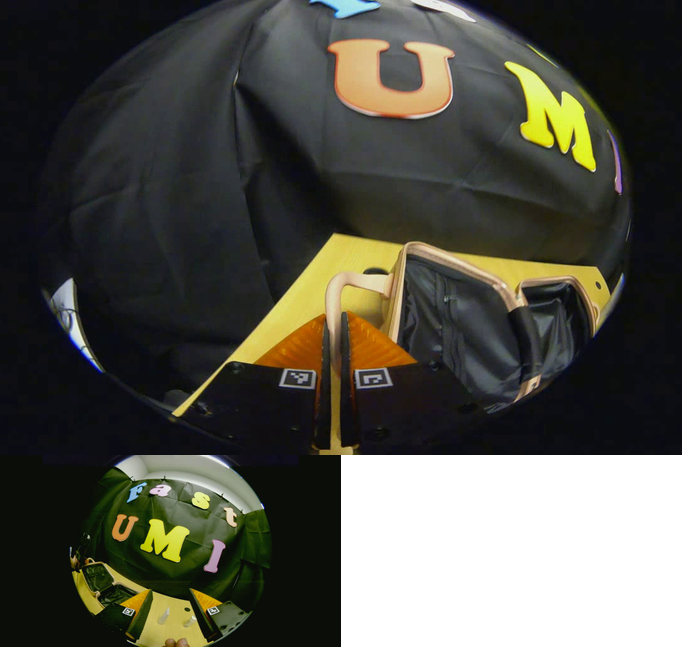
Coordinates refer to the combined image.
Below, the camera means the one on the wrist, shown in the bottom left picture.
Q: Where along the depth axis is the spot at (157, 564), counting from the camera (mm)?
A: 783
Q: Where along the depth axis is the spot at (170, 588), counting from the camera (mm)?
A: 812
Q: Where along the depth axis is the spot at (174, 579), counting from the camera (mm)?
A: 791
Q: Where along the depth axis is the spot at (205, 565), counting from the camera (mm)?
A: 736
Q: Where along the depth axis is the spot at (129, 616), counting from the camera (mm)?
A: 58
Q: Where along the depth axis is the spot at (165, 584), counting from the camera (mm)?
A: 810
